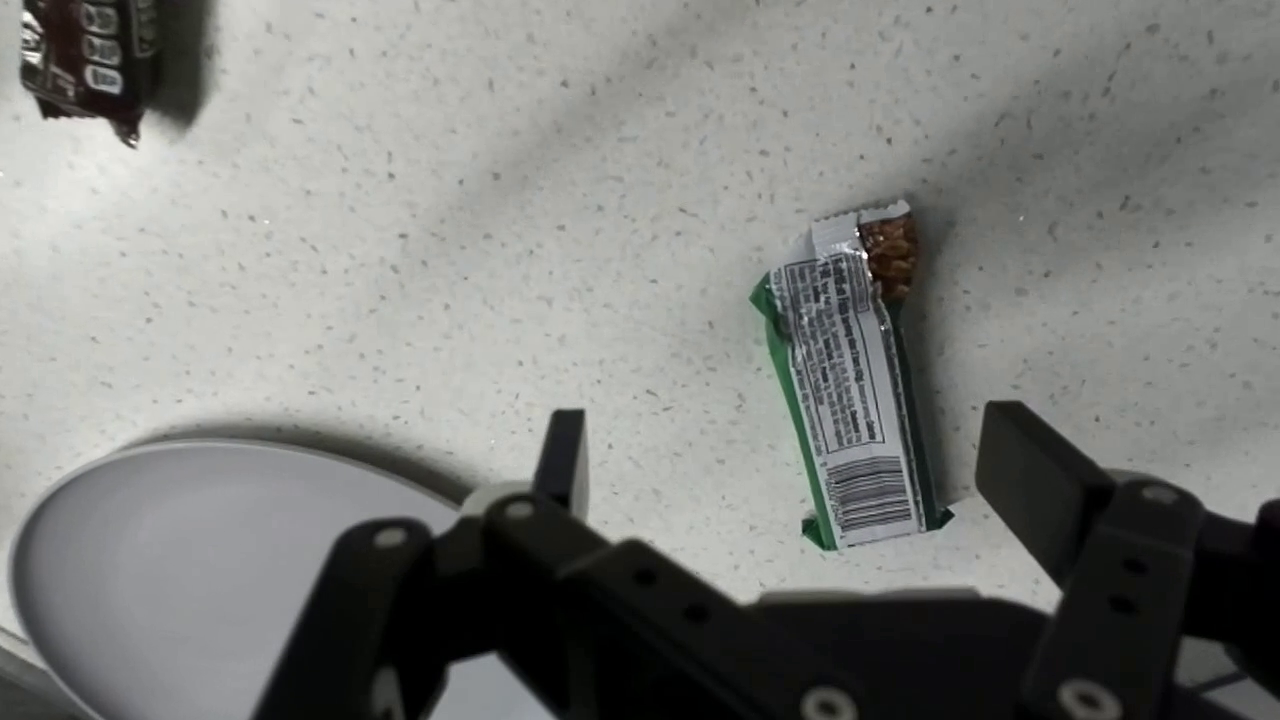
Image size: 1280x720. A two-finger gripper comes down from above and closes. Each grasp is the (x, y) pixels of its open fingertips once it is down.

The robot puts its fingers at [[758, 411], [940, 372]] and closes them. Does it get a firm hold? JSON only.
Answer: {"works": true}

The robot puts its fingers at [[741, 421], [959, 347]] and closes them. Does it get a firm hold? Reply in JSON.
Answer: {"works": true}

